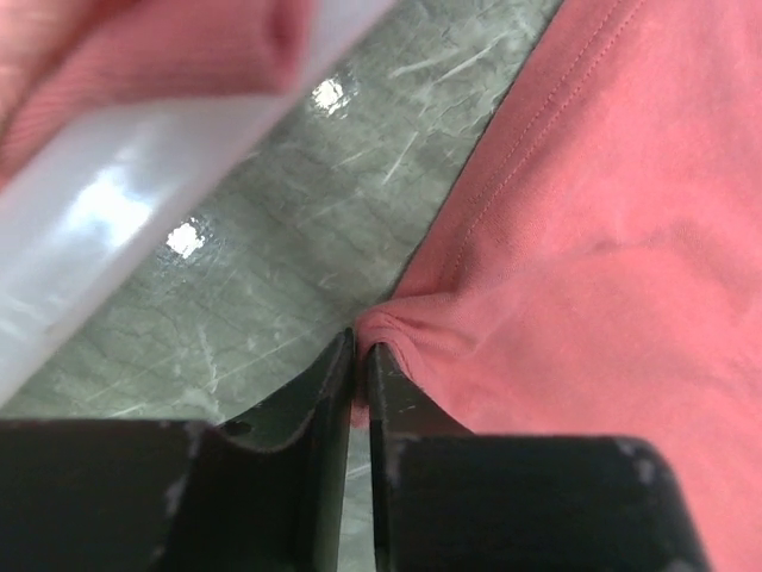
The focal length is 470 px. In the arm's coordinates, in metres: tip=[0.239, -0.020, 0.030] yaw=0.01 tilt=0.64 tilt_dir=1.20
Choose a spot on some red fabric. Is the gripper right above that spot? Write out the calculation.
Red fabric: pixel (578, 292)
Where the gripper would land: (346, 319)
Gap right in the picture ≈ 0.097 m
Gap up in the picture ≈ 0.003 m
Picture right, in the arm's axes = (cos(yaw), sin(yaw)) = (cos(0.01), sin(0.01)) = (1.000, 0.010)
Picture up, in the arm's axes = (-sin(yaw), cos(yaw)) = (-0.010, 1.000)
Move = gap right × picture right + gap up × picture up = 0.097 × (1.000, 0.010) + 0.003 × (-0.010, 1.000) = (0.097, 0.004) m
New position = tip + move = (0.239, -0.020) + (0.097, 0.004) = (0.336, -0.016) m
Length of the move = √(0.097² + 0.004²) = 0.097 m
Lined up (within 0.02 m)? 0.097 ≥ 0.02, so no
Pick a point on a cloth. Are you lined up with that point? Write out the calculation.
Cloth: pixel (75, 56)
Where the gripper would land: (346, 319)
Gap right in the picture ≈ -0.042 m
Gap up in the picture ≈ 0.066 m
Picture right, in the arm's axes = (cos(yaw), sin(yaw)) = (cos(0.01), sin(0.01)) = (1.000, 0.010)
Picture up, in the arm's axes = (-sin(yaw), cos(yaw)) = (-0.010, 1.000)
Move = gap right × picture right + gap up × picture up = -0.042 × (1.000, 0.010) + 0.066 × (-0.010, 1.000) = (-0.043, 0.066) m
New position = tip + move = (0.239, -0.020) + (-0.043, 0.066) = (0.196, 0.046) m
Length of the move = √((-0.043)² + 0.066²) = 0.079 m
Lined up (within 0.02 m)? 0.079 ≥ 0.02, so no
